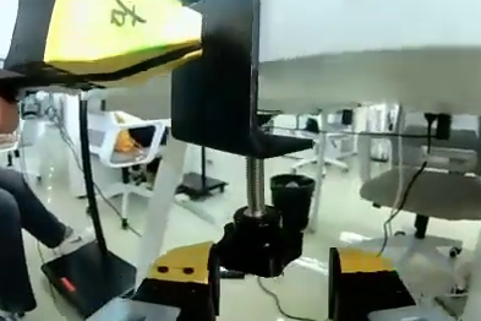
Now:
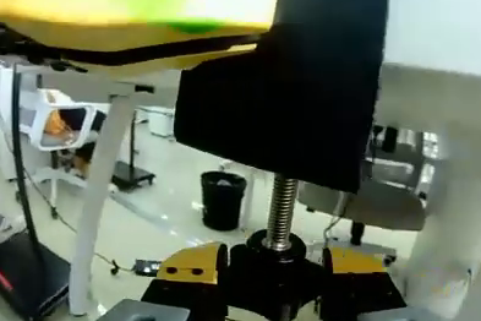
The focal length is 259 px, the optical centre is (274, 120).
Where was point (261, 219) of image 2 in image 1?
[330, 218]
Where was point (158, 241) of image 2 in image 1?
hidden
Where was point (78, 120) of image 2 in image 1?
[148, 137]
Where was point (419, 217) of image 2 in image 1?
[480, 205]
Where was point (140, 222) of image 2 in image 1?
[210, 227]
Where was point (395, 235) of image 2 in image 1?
[460, 226]
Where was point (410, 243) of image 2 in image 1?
[475, 233]
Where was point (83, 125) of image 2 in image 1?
[153, 141]
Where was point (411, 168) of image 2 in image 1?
[475, 154]
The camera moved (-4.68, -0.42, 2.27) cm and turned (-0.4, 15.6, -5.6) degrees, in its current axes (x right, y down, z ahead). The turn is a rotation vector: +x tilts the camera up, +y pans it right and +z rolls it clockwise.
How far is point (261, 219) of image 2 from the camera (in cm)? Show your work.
Same point in image 1: (330, 218)
Lens distortion: too large to triangulate
Depth ≈ 153.5 cm
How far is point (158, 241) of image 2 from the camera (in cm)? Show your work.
Same point in image 1: hidden, so can't triangulate
Depth ≈ 105.3 cm
